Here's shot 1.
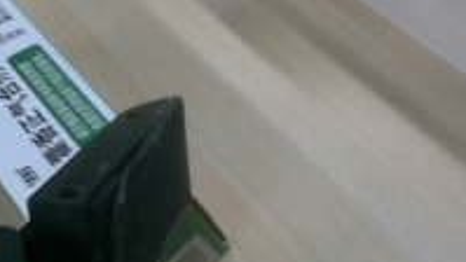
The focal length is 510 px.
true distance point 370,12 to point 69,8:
151 mm.
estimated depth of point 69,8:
269 mm.
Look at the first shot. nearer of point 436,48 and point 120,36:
Point 436,48.
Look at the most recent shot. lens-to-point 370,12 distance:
237 mm.
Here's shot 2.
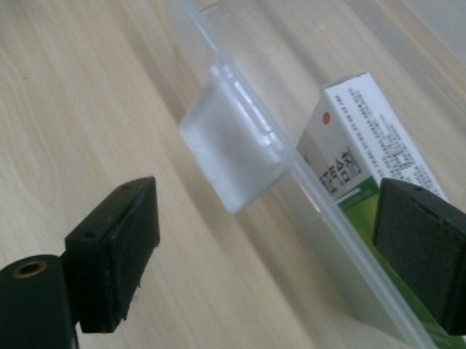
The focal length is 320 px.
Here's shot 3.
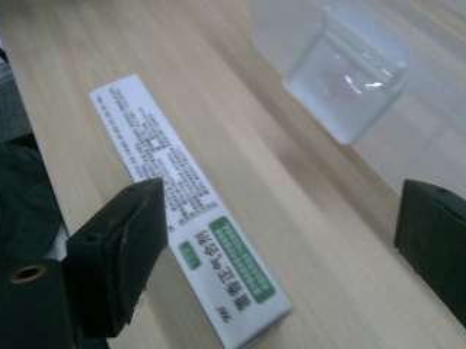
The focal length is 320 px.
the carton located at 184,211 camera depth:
129 mm.
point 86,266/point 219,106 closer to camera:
Point 86,266.
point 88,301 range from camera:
67 mm.
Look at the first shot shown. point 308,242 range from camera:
192 mm.
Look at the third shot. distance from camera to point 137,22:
338 mm.
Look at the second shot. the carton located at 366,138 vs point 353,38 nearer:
The carton located at 366,138.
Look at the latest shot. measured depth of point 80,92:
293 mm.
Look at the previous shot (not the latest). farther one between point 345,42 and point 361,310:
Point 345,42.
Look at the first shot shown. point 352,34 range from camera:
233 mm.
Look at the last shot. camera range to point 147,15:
344 mm.
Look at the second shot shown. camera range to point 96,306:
70 mm.
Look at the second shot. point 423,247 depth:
80 mm.
